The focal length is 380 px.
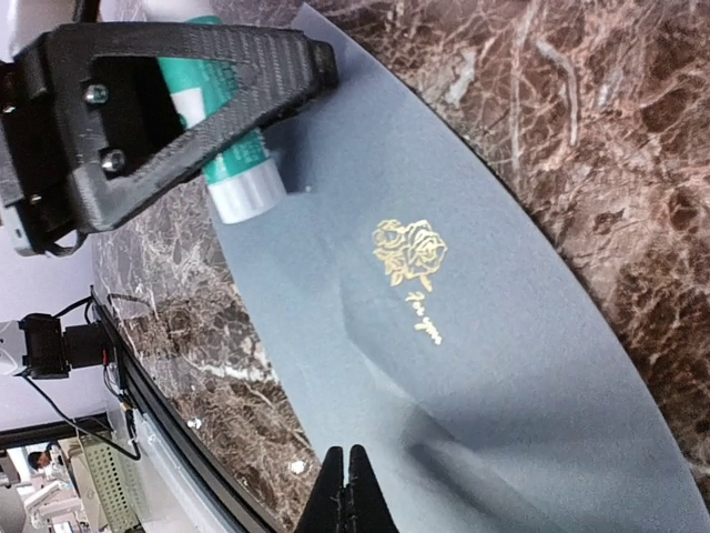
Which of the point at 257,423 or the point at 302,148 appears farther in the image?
the point at 257,423

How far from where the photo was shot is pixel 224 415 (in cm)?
19.7

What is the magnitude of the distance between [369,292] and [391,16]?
0.276 ft

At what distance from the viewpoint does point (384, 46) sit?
0.100 meters

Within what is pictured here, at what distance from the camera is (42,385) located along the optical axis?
54.6cm

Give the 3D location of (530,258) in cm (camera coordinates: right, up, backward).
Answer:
(4.1, 0.2, -7.7)

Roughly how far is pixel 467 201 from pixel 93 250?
2.169 ft

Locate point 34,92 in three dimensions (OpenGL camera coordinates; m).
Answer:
(-0.091, 0.051, -0.078)

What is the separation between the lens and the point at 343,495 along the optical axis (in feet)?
0.230

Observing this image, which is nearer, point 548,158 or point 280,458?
point 548,158

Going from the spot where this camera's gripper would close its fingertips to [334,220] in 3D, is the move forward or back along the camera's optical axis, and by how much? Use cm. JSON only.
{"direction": "forward", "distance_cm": 2.6}

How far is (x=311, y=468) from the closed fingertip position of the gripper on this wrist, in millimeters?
58

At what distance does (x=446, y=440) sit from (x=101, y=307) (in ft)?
1.967

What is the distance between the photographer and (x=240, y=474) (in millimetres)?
194

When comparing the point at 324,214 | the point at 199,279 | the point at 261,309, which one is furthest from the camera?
the point at 199,279

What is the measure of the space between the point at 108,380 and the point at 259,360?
0.420m

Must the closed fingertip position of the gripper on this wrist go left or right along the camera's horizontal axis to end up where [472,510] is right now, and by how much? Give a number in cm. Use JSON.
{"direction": "right", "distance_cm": 3.5}

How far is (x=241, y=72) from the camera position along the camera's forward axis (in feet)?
0.335

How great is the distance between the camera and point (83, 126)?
0.282 ft

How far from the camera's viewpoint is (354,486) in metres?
0.072

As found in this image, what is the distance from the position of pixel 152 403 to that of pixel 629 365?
0.377 meters

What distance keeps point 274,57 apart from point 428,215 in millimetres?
57

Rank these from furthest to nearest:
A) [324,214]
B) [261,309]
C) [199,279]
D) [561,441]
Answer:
1. [199,279]
2. [261,309]
3. [324,214]
4. [561,441]

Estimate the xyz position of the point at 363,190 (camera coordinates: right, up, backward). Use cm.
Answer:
(0.5, 2.2, -11.0)

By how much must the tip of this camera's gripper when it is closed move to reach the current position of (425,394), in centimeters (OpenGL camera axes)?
(2.2, 1.7, -0.5)

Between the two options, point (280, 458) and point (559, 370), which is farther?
point (280, 458)

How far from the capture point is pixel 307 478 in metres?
0.143
